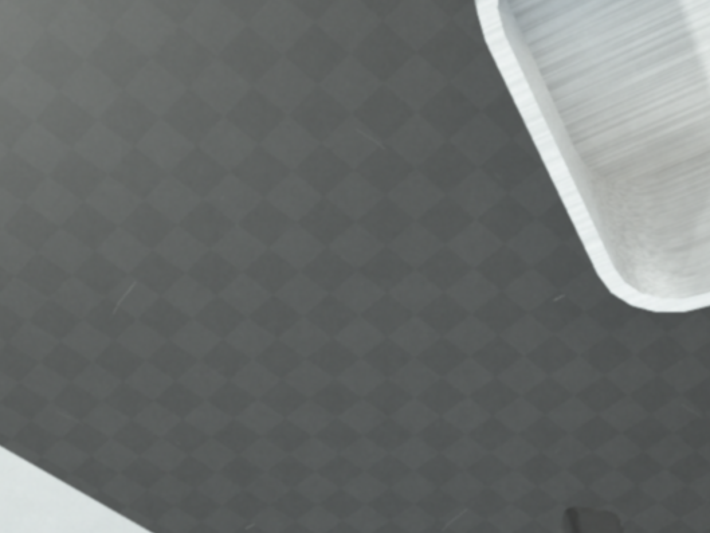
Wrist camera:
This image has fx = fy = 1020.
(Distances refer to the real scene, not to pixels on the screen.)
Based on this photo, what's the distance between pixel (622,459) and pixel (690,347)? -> The segment joining pixel (622,459) and pixel (690,347) has a length of 2.6 inches.
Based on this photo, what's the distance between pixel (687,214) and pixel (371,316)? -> The segment joining pixel (687,214) and pixel (371,316) has a length of 4.9 inches.
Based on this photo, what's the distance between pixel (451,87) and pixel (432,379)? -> The segment joining pixel (451,87) and pixel (432,379) has a length of 5.0 inches.
